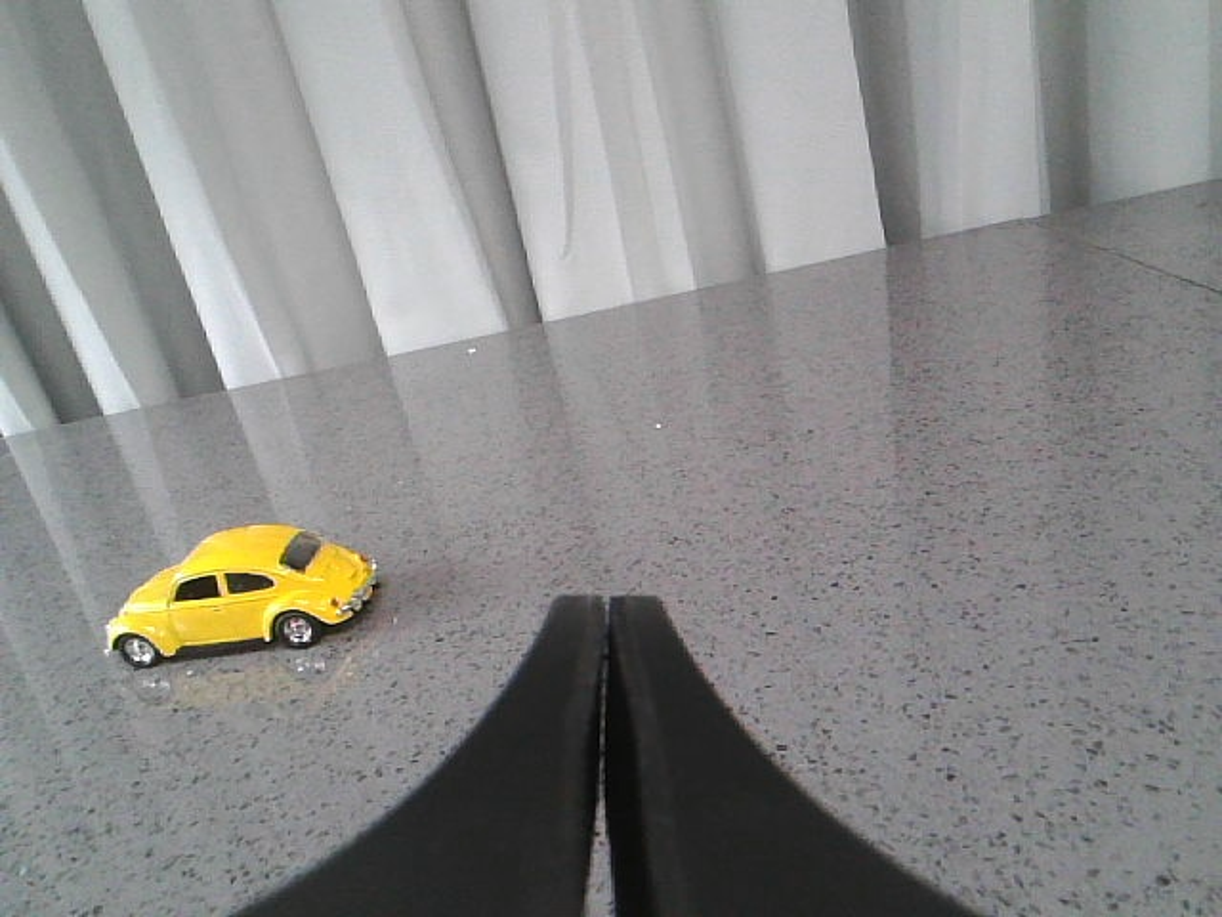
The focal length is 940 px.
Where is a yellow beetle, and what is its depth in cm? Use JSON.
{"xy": [256, 581], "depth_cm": 36.9}
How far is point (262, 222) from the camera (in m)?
0.74
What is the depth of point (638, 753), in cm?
7.9
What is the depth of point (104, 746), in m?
0.34
